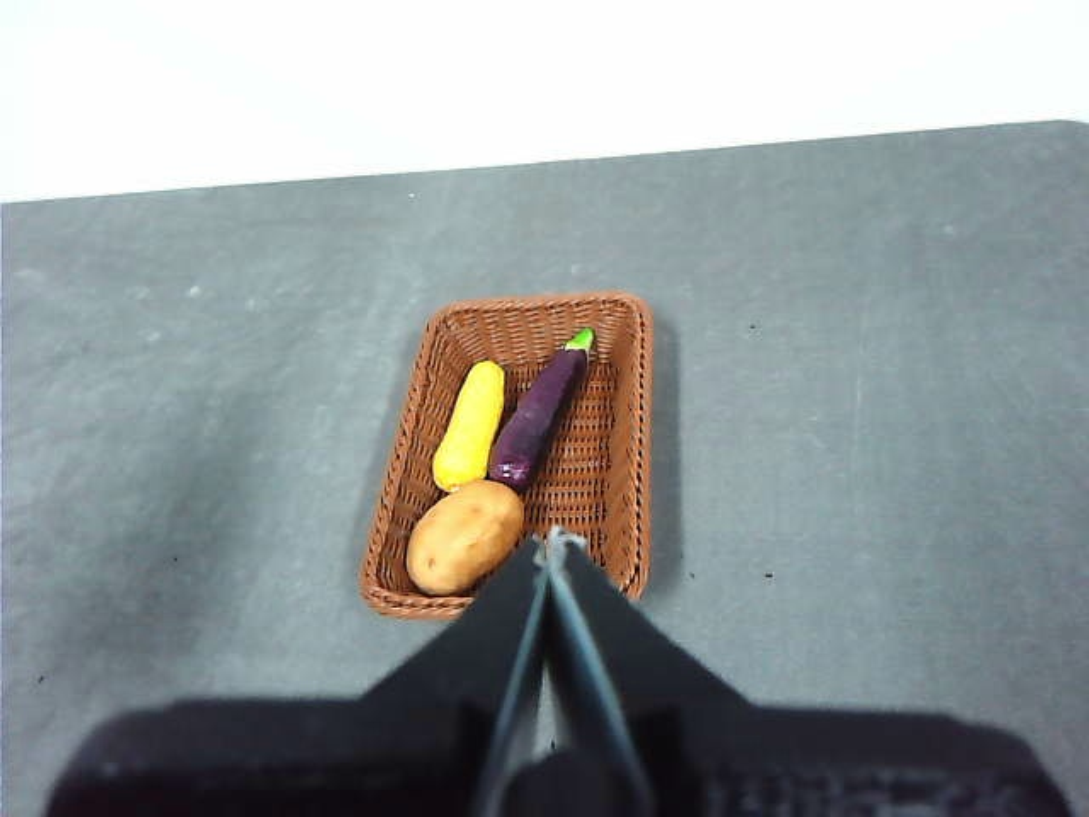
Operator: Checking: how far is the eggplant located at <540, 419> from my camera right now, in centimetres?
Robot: About 59.0 centimetres.
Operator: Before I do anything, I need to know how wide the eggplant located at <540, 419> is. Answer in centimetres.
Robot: About 3.6 centimetres.
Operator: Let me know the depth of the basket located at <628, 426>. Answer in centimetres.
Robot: About 57.0 centimetres.
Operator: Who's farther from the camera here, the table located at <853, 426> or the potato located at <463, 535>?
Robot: The table.
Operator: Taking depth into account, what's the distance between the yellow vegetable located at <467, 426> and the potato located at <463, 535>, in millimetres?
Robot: About 101 millimetres.
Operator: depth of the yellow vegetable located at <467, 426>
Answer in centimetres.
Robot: About 58.8 centimetres.
